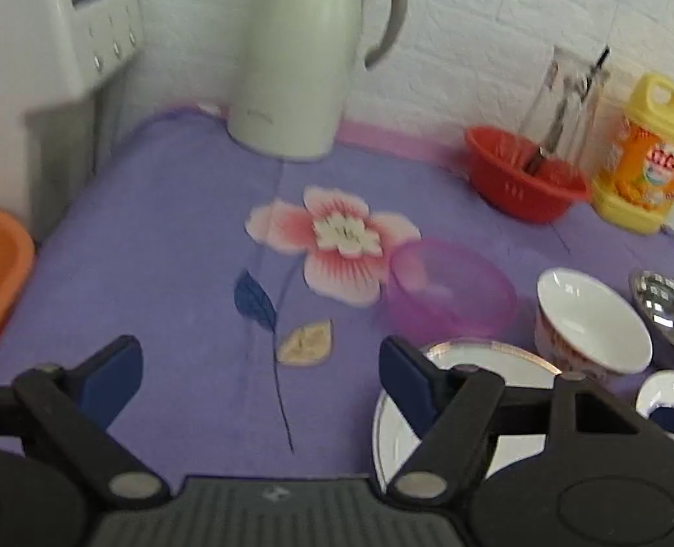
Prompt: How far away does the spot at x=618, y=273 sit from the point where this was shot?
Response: 52.3 cm

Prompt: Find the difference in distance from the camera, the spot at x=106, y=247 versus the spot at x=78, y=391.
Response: 22.7 cm

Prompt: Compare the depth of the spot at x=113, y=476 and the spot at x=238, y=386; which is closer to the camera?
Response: The spot at x=113, y=476

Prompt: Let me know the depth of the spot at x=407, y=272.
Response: 35.7 cm

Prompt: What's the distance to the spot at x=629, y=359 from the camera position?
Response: 32.7 cm

